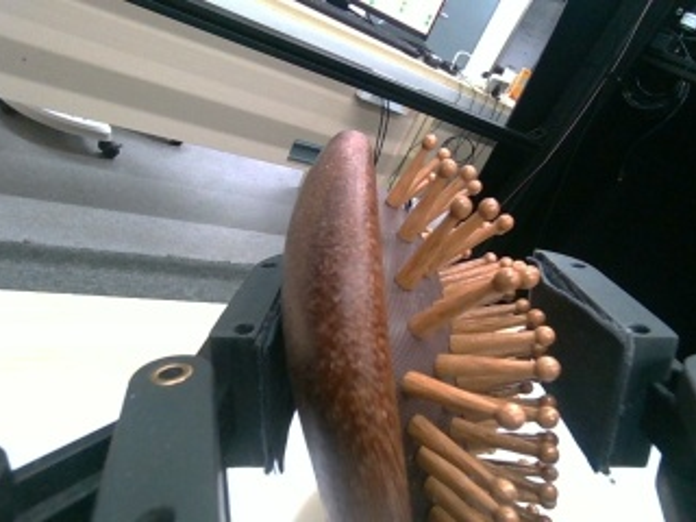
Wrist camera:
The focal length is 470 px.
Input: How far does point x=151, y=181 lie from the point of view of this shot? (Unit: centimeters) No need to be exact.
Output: 162 centimeters
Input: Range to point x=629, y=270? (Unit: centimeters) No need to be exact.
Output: 125 centimeters
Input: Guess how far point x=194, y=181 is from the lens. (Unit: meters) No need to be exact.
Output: 1.75 meters
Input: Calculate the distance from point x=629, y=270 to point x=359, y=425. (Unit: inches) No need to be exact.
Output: 56 inches
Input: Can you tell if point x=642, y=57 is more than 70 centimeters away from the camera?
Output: yes
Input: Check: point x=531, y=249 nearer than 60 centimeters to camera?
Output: no
